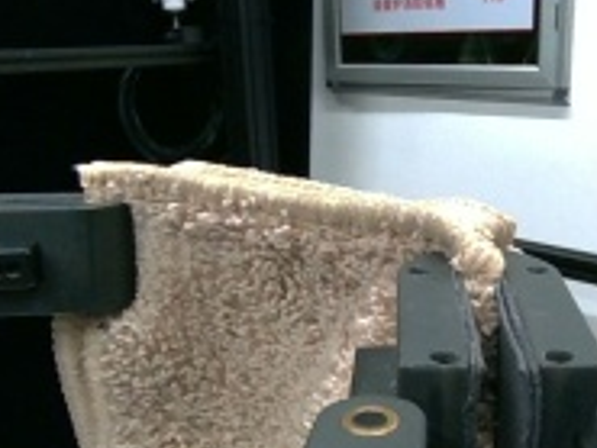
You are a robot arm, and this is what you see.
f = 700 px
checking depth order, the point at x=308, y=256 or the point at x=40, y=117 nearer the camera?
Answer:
the point at x=308, y=256
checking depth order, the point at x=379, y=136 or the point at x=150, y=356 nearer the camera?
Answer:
the point at x=150, y=356
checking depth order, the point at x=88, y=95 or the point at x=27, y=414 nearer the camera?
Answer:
the point at x=88, y=95
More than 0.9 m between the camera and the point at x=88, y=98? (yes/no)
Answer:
yes
